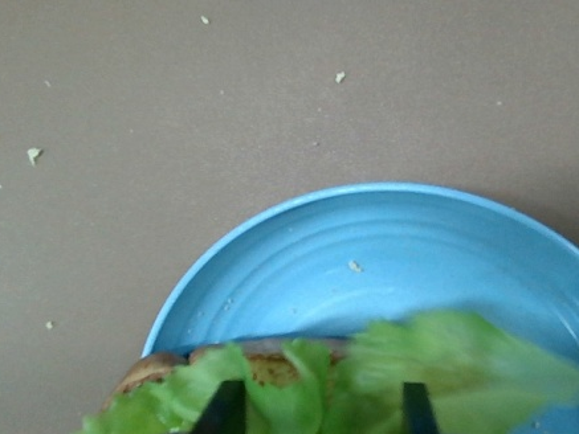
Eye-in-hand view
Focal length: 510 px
To tow the blue plate at column 463, row 263 closer to the centre of the photo, which side of it should the rope be tied to, right or left?
Left.
Which half, top or bottom, does the blue plate at column 463, row 263 occupy after the frame is given a three-quarter turn anticlockwise?
Bottom.
